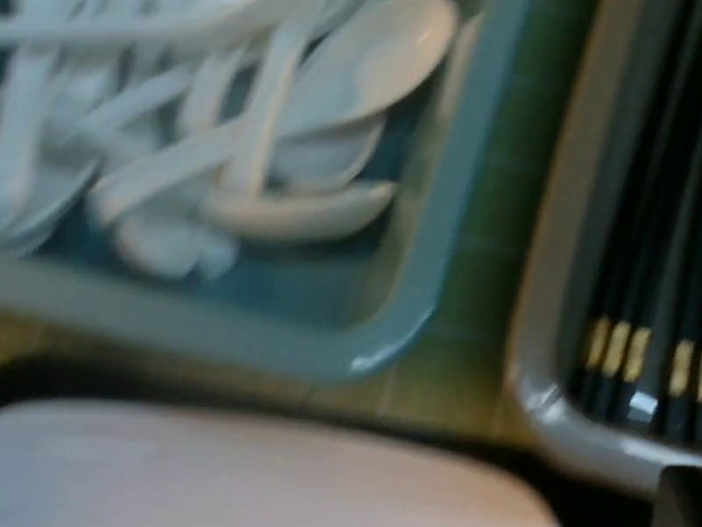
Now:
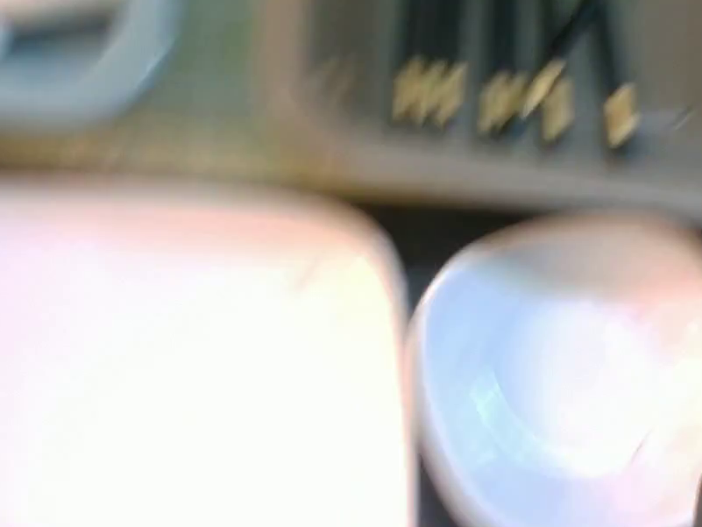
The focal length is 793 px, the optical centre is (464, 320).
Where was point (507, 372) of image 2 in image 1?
out of view
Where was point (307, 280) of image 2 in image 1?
out of view
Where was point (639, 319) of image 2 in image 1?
out of view
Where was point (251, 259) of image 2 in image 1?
out of view
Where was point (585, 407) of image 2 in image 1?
out of view
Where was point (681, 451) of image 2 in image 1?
out of view
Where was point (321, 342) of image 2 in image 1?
out of view
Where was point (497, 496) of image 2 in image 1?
out of view
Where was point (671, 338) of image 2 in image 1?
out of view
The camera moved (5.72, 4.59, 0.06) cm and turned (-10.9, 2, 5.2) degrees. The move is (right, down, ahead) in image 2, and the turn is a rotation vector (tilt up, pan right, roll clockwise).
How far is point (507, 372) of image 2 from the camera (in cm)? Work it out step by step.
Same point in image 1: out of view, so can't triangulate
Estimated depth: about 31.5 cm
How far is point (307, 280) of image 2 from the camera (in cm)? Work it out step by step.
Same point in image 1: out of view, so can't triangulate
Estimated depth: about 30.2 cm
